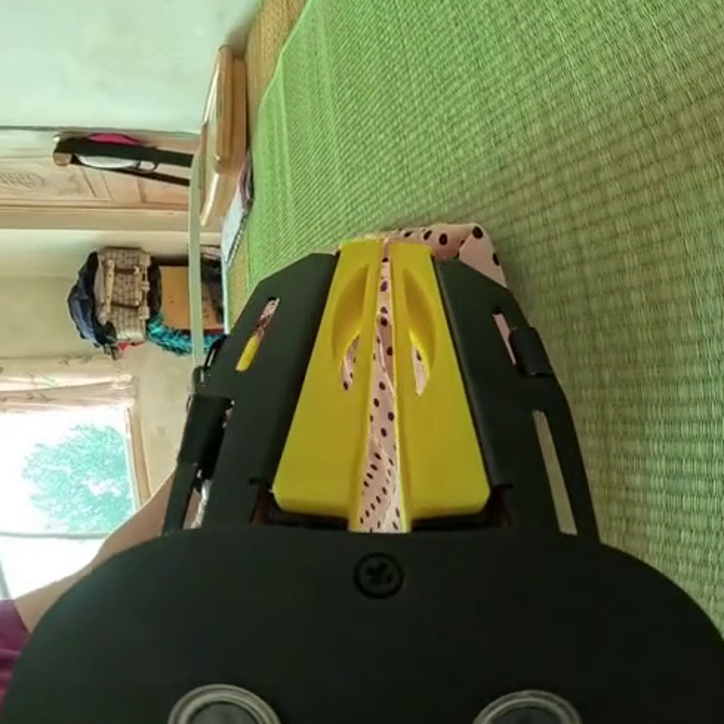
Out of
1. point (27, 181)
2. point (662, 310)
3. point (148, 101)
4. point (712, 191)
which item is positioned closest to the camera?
point (712, 191)

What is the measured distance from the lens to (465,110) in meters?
0.216

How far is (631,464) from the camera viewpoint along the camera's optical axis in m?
0.157

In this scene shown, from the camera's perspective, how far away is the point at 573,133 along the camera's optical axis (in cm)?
15.4

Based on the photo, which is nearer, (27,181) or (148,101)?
(148,101)

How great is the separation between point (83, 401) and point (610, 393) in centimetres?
330.3

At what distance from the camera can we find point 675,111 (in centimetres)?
10.9

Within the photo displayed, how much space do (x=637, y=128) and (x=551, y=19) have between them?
0.264 ft

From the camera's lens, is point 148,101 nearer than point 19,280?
Yes

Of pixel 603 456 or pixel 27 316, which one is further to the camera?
pixel 27 316

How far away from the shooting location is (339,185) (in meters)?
0.396

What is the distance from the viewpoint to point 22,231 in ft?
5.658

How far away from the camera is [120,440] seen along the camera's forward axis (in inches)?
118.17

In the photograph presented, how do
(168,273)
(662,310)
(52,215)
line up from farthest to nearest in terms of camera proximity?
(168,273) → (52,215) → (662,310)

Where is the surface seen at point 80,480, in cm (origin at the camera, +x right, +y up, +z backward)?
(-223.1, -107.3, -290.4)

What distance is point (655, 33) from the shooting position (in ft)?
0.337

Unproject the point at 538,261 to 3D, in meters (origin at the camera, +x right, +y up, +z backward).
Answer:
(0.088, 0.047, -0.190)

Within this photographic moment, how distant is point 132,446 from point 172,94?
2727 millimetres

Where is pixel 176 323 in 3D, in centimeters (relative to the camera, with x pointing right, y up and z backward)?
(-115.8, 19.9, -244.9)

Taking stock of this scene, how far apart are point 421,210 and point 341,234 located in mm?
147

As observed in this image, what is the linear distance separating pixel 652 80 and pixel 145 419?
3395mm

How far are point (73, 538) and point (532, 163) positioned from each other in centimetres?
404.6

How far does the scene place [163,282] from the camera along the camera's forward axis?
7.818ft
